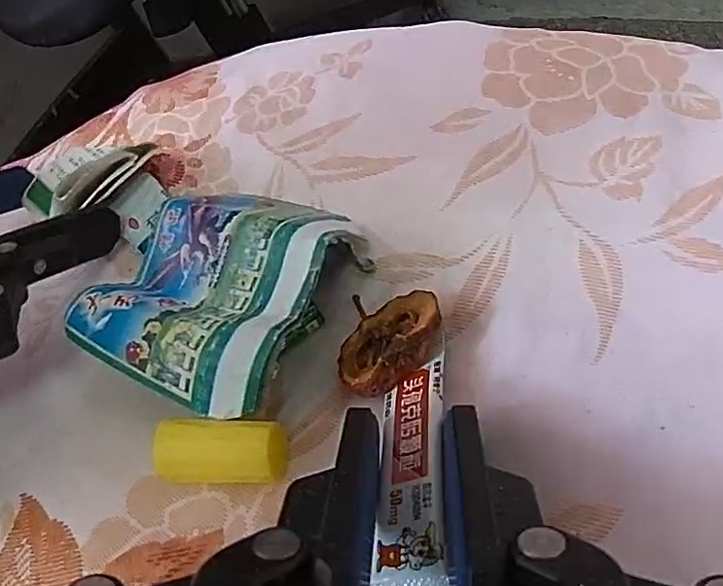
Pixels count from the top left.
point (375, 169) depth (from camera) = 17.5 cm
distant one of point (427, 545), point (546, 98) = Point (546, 98)
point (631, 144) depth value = 14.4 cm
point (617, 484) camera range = 9.9 cm
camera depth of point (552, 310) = 12.9 cm
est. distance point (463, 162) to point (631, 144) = 4.7 cm
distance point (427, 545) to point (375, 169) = 11.1 cm
